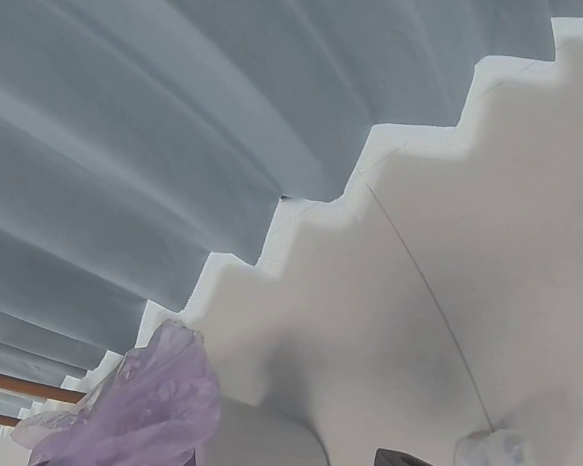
1. Range to the point at column 230, row 321?
a. 27.0cm b. 54.8cm
b
2. Estimate how far from the lens the point at column 227, row 299 is.
a. 29.1cm b. 14.7cm c. 114.7cm d. 57.8cm
d
3. Need the farther of the point at column 327, row 210 and the point at column 460, row 463 from the camera.
a. the point at column 460, row 463 b. the point at column 327, row 210
b
4. How far is the point at column 302, row 69 from where the picture was taken?
a. 74.9cm b. 39.8cm
b
5. Depth estimate for the point at column 494, row 380, please.
a. 111.5cm b. 15.2cm c. 29.5cm d. 57.3cm
c
6. How far off is the point at column 50, row 132 from whoever took this picture?
a. 30.9cm b. 16.6cm
a
